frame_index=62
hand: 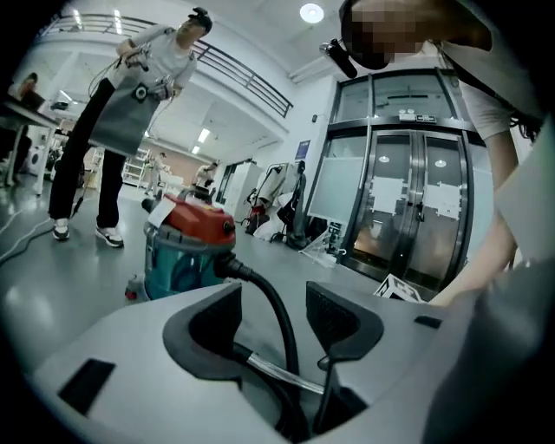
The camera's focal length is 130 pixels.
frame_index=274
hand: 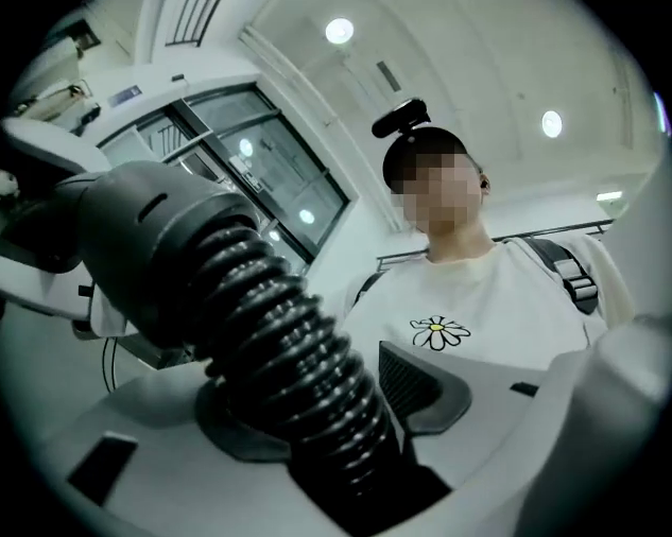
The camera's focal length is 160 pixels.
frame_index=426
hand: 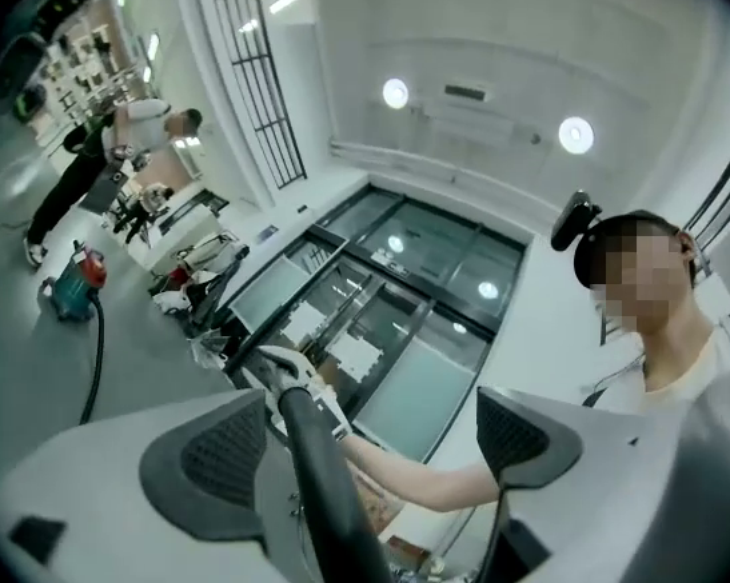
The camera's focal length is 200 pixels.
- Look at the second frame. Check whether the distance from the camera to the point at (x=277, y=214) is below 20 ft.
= yes
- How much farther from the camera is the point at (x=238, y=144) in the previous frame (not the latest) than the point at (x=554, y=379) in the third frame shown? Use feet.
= 1.5
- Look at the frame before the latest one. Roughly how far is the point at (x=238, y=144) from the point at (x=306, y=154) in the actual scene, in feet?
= 5.2
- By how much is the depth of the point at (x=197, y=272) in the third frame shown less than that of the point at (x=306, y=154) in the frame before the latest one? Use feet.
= 2.0
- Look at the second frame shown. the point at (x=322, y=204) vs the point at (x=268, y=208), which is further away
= point at (x=322, y=204)
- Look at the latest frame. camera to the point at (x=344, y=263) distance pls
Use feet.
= 10.9
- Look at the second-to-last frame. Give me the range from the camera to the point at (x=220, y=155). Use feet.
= 5.8
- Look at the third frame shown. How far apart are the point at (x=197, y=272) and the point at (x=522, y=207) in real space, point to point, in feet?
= 17.8
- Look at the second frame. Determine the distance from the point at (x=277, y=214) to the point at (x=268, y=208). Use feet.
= 0.6
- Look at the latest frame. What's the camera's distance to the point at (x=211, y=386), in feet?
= 6.3
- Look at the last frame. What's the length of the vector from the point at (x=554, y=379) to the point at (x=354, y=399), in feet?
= 7.8
